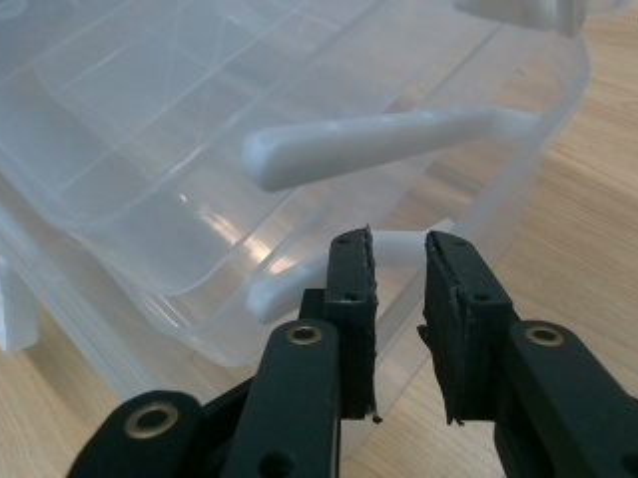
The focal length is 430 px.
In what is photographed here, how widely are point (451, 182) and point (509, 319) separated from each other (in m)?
0.178

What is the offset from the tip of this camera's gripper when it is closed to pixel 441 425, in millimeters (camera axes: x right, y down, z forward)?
(33, 73, 70)

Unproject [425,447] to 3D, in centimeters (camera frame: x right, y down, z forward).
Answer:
(4.5, 8.7, 17.7)

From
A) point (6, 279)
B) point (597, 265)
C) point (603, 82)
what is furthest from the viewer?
point (603, 82)

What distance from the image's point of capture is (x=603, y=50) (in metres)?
0.284

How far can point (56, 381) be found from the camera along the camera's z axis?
0.229 metres

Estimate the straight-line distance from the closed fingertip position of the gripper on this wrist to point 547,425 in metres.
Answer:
0.061

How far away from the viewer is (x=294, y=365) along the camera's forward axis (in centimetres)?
6.4

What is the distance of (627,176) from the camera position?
0.746 ft

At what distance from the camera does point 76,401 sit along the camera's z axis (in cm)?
22.1

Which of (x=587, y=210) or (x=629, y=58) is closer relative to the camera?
(x=587, y=210)

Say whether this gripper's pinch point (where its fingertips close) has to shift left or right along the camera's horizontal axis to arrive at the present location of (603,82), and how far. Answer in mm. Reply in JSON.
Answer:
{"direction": "right", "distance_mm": 168}

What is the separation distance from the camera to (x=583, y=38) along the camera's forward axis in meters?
0.293

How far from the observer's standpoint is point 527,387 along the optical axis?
6.0 cm

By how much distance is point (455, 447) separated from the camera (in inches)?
6.89

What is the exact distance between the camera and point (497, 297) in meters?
0.073

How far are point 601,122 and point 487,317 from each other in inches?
9.70

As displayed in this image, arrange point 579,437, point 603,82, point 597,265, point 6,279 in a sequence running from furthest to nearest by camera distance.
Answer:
point 603,82
point 597,265
point 6,279
point 579,437

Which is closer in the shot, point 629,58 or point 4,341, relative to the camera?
point 4,341

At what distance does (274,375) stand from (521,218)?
0.201 meters

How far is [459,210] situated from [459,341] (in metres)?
0.165

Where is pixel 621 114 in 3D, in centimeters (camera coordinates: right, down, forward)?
(18.8, -7.8, 25.2)

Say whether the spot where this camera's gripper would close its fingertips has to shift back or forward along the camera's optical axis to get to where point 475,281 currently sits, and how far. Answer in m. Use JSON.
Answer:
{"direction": "back", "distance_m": 0.032}

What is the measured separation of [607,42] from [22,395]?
418 millimetres

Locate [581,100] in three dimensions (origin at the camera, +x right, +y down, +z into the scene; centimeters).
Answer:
(16.9, -9.0, 26.3)

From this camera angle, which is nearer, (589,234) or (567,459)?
(567,459)

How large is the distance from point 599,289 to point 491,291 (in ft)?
0.528
